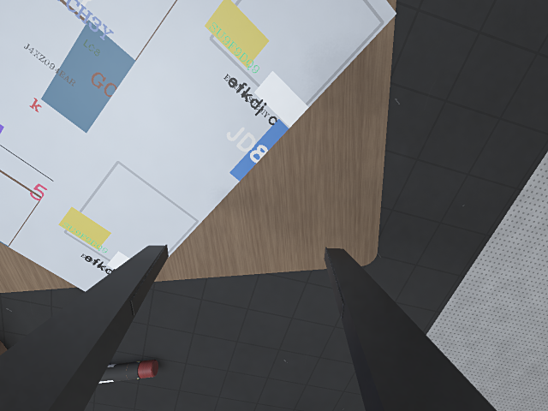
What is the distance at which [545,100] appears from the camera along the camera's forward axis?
20.0 centimetres

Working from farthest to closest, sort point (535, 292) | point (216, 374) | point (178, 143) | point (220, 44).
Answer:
point (535, 292) > point (216, 374) > point (178, 143) > point (220, 44)

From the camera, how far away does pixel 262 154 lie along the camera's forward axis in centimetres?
21.0

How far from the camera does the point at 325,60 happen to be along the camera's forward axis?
7.35 inches

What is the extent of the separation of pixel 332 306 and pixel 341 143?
143 millimetres

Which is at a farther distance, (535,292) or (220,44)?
(535,292)

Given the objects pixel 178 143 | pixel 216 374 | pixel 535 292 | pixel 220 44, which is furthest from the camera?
pixel 535 292

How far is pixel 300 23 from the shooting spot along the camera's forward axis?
7.02 inches

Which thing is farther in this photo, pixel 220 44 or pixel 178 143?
pixel 178 143

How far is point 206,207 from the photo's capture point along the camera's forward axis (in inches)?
8.88

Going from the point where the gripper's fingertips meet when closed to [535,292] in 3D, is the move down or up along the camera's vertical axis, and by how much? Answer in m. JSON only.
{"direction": "down", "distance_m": 0.313}

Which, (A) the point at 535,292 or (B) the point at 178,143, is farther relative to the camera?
(A) the point at 535,292

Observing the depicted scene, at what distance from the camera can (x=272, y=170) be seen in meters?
0.21

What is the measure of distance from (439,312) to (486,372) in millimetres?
1508

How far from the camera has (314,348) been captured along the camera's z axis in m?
0.29

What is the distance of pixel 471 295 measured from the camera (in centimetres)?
119.2

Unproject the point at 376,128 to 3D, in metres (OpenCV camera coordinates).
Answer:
(0.067, -0.051, 0.204)

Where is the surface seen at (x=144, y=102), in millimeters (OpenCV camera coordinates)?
(-81, -65, 195)

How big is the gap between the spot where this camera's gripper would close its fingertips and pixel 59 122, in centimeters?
15.9

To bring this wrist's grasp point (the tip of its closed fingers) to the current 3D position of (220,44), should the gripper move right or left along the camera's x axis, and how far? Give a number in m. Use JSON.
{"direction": "left", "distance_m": 0.020}

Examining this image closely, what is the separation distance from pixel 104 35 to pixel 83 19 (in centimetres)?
1.3

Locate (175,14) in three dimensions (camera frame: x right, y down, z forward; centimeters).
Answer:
(-5.5, -10.8, 17.5)

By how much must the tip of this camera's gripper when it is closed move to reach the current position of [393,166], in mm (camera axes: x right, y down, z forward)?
(95, -47, 83)

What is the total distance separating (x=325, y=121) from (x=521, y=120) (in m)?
0.13

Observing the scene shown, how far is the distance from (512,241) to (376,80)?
3.951 feet

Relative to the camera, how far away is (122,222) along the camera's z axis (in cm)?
22.9

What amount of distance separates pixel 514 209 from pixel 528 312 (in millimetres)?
497
